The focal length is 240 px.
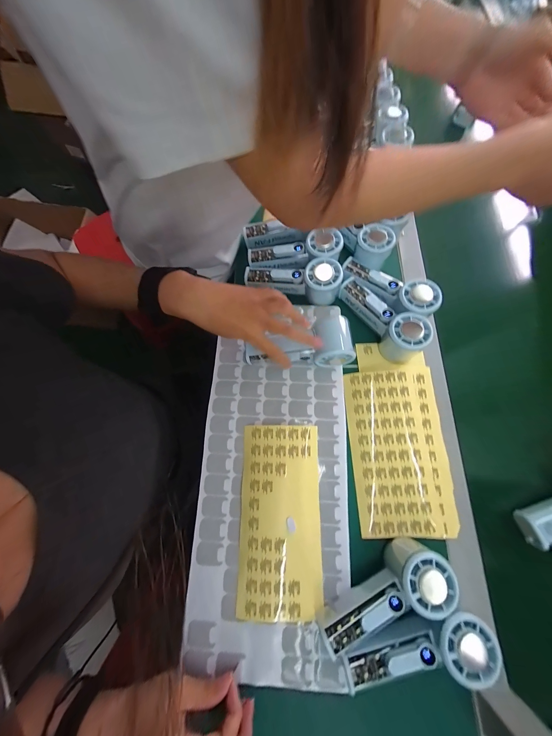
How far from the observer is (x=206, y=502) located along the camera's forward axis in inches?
12.83

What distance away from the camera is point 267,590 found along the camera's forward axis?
0.291 metres

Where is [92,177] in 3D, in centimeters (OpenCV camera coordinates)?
(-103.4, -107.0, 137.3)

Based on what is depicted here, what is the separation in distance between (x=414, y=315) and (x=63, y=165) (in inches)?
79.29

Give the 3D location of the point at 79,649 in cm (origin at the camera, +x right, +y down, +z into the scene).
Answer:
(-32.3, 46.2, 40.2)

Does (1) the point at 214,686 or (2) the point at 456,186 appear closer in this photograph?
(2) the point at 456,186

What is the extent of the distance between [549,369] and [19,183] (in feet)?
8.196

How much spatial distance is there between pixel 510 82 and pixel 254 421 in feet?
1.718

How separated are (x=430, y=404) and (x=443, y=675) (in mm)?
438

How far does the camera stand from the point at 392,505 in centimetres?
32.2

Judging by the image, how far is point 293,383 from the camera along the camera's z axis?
1.212ft

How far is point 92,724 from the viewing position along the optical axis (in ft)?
0.781

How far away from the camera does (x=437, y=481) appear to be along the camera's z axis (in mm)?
332

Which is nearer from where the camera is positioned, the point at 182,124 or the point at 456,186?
the point at 182,124

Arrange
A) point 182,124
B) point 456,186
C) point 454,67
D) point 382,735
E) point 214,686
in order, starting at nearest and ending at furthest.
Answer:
1. point 182,124
2. point 456,186
3. point 214,686
4. point 454,67
5. point 382,735

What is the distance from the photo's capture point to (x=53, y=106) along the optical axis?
1.106 metres

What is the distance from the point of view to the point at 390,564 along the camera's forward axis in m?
0.292

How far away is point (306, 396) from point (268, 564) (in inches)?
8.44

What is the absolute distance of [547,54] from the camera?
267mm

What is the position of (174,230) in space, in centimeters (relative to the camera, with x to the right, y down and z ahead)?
(-13.6, -18.5, 32.7)

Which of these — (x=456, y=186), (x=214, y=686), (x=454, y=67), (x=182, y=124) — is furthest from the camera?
(x=454, y=67)

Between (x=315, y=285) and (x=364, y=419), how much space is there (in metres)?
0.213

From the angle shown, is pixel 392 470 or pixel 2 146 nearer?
pixel 392 470
